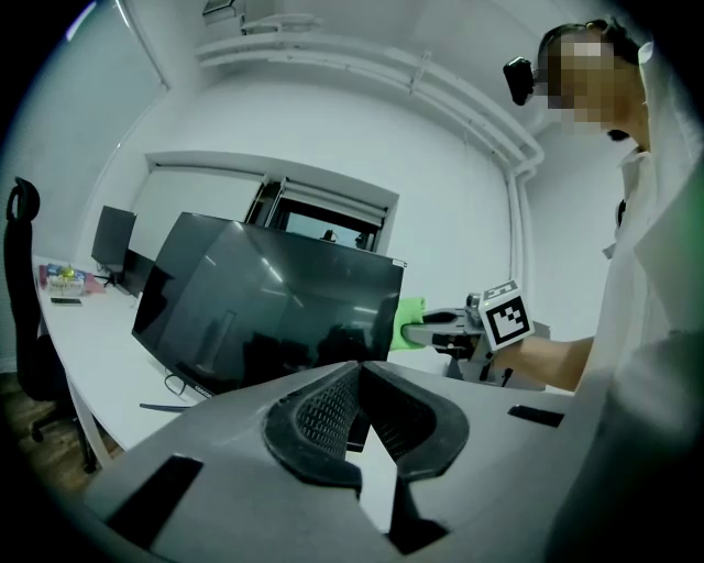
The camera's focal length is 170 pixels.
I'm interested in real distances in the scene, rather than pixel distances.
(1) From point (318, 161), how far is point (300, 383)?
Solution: Approx. 1069 millimeters
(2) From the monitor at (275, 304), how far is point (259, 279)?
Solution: Approx. 60 millimeters
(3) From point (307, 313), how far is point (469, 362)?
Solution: Approx. 280 millimeters
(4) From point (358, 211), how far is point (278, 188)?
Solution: Approx. 573 millimeters
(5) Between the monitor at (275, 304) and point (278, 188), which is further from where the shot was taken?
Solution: Point (278, 188)
